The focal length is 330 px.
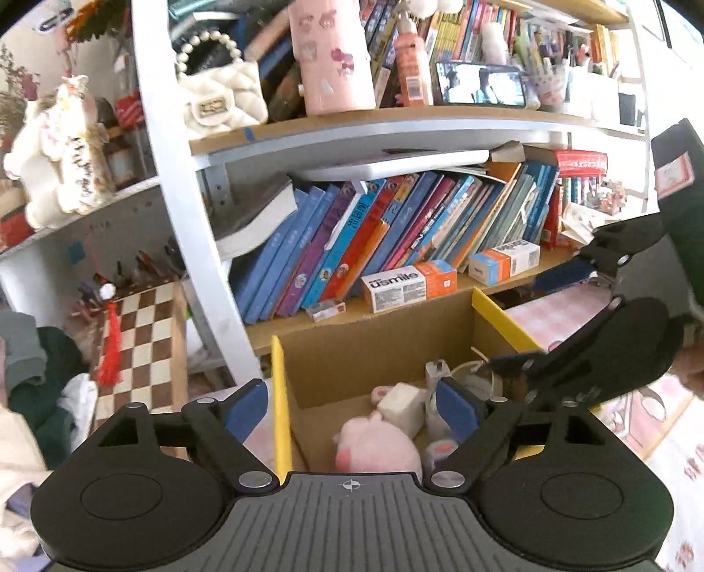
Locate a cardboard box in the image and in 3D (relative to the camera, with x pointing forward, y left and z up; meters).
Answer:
[374, 351], at (0.374, -0.025, -0.055)

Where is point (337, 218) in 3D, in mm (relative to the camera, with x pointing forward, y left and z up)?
(477, 23, 127)

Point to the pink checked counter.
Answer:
(567, 316)

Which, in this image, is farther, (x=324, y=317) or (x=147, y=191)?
(x=147, y=191)

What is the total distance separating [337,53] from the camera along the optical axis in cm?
28.9

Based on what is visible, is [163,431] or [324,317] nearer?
[163,431]

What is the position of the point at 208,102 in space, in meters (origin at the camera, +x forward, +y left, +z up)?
(0.298, 0.165, 0.230)

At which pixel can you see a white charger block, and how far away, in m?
(402, 406), 0.313 m

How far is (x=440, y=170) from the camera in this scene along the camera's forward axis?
1.579 feet

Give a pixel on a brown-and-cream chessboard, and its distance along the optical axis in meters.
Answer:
(140, 351), 0.357 meters

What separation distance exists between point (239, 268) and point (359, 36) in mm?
379

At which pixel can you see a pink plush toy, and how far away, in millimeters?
(379,449), 252 millimeters

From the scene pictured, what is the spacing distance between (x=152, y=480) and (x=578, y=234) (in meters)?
0.659

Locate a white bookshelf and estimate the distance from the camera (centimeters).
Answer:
[185,184], 31.7 centimeters

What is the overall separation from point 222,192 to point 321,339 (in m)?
0.406

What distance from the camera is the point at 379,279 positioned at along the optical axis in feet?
1.658

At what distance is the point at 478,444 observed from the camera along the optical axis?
71 mm

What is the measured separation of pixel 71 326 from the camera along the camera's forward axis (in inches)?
18.44

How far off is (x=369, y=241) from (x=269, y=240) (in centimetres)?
15.2

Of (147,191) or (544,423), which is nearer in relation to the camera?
(544,423)

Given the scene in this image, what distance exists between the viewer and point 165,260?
22.60 inches

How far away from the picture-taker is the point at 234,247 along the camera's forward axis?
0.409 meters

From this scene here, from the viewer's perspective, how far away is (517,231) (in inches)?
22.47
